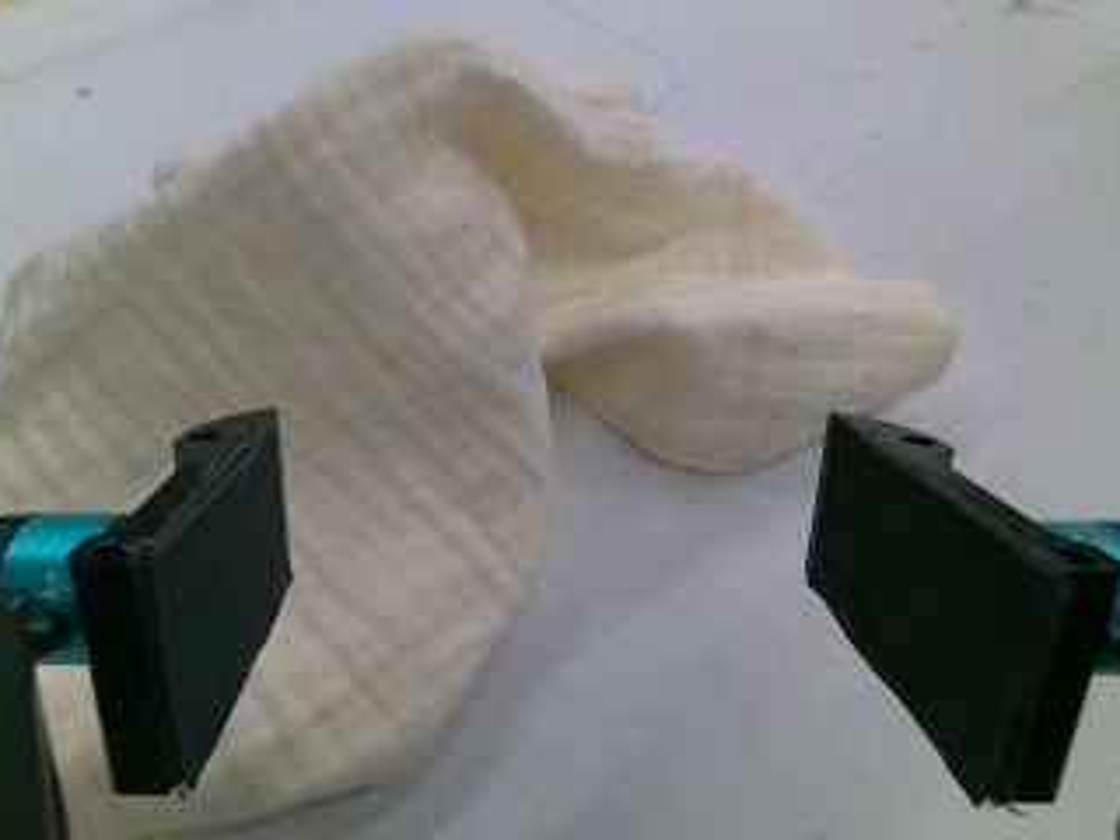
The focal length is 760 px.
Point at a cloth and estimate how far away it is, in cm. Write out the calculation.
Pixel: (446, 246)
Endpoints: (204, 150), (523, 585)
Size in the image = √((523 − 204)² + (585 − 150)²) = 539 px
Actual size ≈ 10.3 cm
Distance = focal length × actual size ÷ size in the image = 760 × 10.3 ÷ 539 = 14.5 cm
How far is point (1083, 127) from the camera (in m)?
0.285
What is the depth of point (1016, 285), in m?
0.230
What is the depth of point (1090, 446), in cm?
19.3
